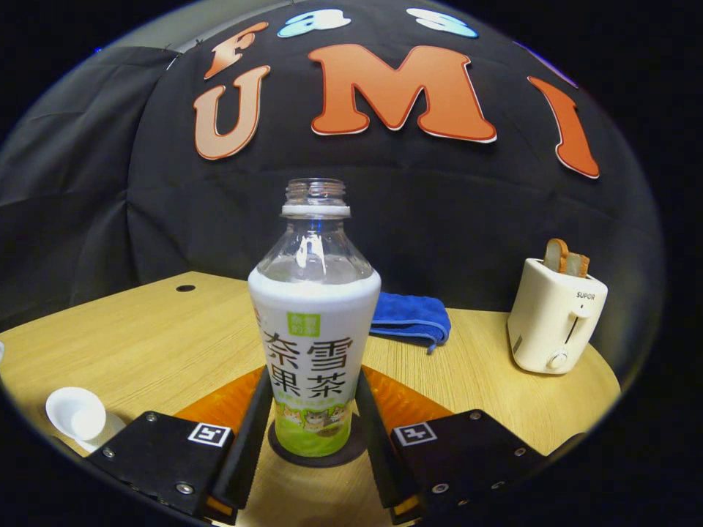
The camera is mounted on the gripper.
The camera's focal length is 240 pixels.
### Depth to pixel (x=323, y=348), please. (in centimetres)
The depth is 8.0 centimetres.

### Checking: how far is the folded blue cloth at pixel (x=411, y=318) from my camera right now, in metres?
0.366 metres.

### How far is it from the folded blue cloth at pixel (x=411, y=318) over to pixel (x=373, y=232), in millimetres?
I'd say 190 millimetres.

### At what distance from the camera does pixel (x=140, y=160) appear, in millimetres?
It's about 564 millimetres away.

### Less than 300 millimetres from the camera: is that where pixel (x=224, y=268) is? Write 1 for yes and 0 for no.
0

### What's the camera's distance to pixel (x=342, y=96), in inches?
That's 14.1 inches.

